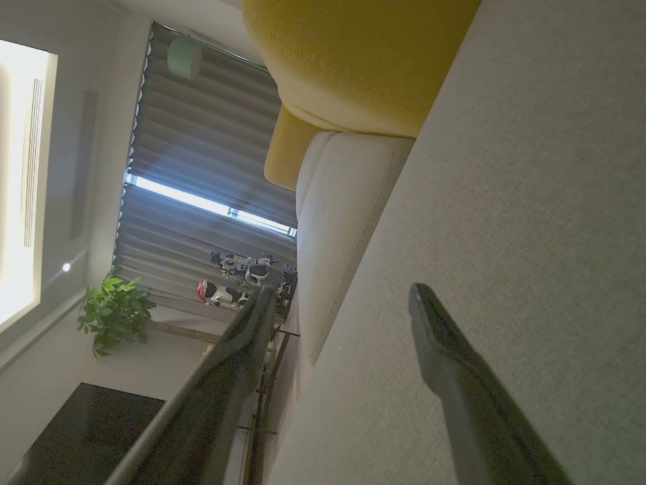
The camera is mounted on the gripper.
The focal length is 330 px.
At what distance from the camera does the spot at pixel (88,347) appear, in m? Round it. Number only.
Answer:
3.29
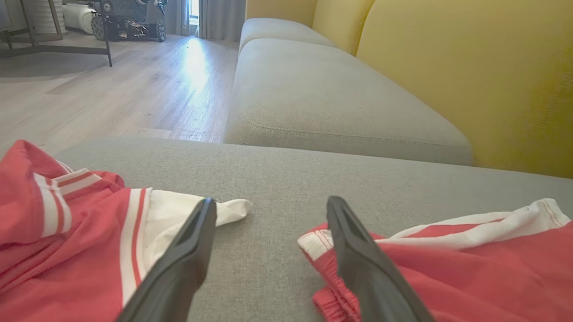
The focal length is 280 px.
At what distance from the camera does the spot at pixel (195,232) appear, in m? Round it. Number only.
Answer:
0.08
